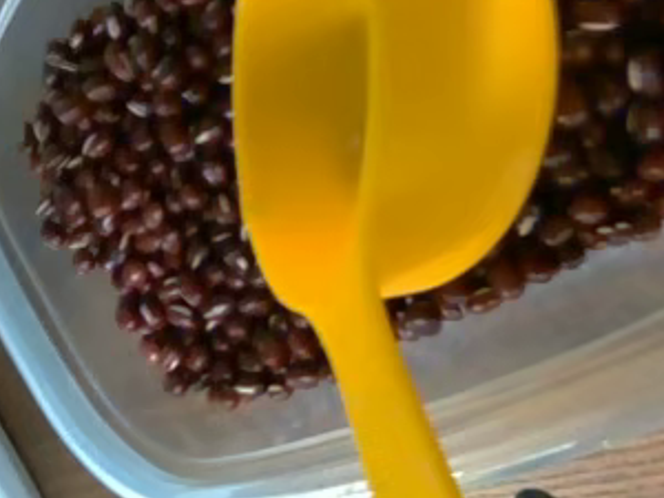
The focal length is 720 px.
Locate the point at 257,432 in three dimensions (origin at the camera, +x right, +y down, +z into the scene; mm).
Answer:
(-16, 38, 148)

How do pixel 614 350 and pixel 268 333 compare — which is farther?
pixel 268 333

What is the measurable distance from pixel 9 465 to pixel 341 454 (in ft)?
0.898

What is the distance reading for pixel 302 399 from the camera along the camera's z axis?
151 millimetres

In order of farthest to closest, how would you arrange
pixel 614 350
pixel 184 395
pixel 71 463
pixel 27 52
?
pixel 71 463 > pixel 184 395 > pixel 27 52 > pixel 614 350

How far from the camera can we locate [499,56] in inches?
4.05

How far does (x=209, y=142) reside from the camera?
143 millimetres

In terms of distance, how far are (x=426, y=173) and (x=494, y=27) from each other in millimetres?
22

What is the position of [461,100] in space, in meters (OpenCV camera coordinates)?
(0.017, -0.020, 0.101)

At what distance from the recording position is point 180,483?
5.66 inches

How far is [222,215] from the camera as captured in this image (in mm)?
147

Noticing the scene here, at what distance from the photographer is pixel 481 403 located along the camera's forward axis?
0.328 feet

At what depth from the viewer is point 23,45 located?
0.463ft

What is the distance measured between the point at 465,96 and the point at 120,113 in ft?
0.265

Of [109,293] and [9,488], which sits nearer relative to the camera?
[109,293]

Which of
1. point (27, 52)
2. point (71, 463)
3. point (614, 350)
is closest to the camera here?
point (614, 350)

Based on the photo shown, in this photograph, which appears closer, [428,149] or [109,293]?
[428,149]

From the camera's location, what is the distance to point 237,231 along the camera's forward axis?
0.148 m

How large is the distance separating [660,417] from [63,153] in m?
0.129

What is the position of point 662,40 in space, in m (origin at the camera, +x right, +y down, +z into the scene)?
(0.047, -0.030, 0.109)

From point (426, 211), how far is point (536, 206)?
1.14 inches

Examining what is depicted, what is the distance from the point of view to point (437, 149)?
0.101m

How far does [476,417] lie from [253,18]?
0.072m
